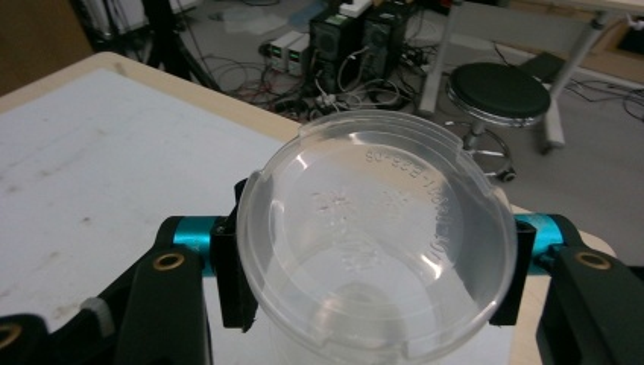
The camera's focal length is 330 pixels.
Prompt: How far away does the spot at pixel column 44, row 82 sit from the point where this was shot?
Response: approximately 615 mm

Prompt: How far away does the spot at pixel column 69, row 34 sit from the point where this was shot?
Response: approximately 1704 mm

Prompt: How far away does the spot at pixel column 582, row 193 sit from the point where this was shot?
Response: approximately 1366 mm

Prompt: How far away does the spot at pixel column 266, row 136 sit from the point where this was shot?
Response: approximately 525 mm

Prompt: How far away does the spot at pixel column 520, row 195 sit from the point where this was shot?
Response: approximately 1341 mm

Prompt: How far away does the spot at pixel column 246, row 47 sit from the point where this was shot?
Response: approximately 2132 mm

